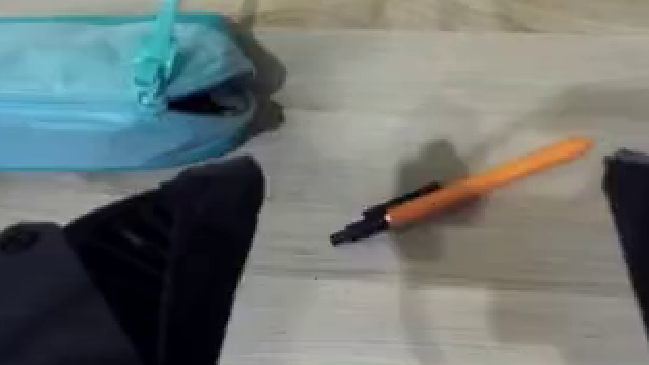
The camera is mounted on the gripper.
Q1. How far is the pen at 461,191 from where the picture was taken? (Unit: cm)
A1. Close to 39.2 cm.

Q2. Let me check the distance from pixel 486,46 to the pen at 461,191. (Unit: cm)
A2. Looks like 7.9 cm.

Q3. Nearer to camera: the bag at 15,92, or pixel 297,30?
A3. the bag at 15,92

Q4. What distance separates pixel 413,239 from the camera? (Unit: cm)
A4. Estimated at 40.6 cm.

Q5. Estimate the distance that separates pixel 222,11 and the bag at 15,92. (Unit: cm)
A5. I'd say 12.2 cm.

Q6. Given 90 cm, is pixel 509,185 nearer the camera than that? (yes/no)
A6. yes

Q7. Range to pixel 591,249? (Unit: cm)
A7. About 38.4 cm from the camera.

